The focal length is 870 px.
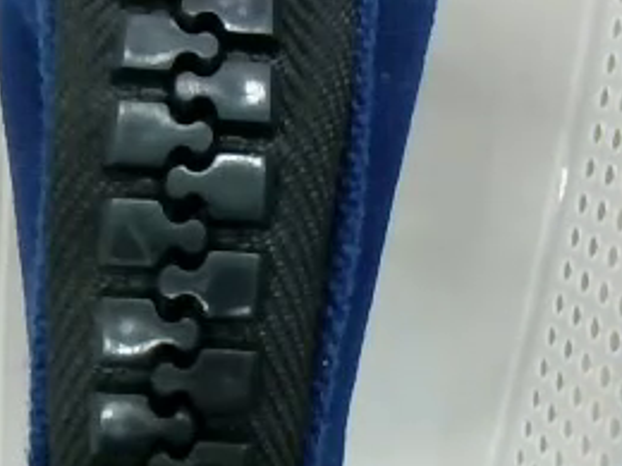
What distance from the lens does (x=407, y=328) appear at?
0.298 m

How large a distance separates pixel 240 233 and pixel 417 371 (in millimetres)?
243

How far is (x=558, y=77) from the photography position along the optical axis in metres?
0.281

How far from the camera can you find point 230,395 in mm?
65

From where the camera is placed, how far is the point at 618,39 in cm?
27.5

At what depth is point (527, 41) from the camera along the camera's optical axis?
10.98 inches

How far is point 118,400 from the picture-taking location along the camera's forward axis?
6.5 cm

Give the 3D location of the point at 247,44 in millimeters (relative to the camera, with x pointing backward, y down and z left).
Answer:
(-65, -14, 5)

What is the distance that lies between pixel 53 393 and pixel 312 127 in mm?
29

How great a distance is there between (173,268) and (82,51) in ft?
0.061

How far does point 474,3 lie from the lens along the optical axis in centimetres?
27.7

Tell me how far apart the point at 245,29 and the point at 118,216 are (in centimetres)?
1.7

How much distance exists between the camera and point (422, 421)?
302 mm

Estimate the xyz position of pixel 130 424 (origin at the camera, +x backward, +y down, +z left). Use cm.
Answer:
(-6.5, 1.5, 1.4)

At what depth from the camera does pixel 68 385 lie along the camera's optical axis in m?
0.066

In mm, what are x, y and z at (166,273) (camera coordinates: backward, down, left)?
(-65, 3, 11)

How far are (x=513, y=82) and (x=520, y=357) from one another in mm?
94
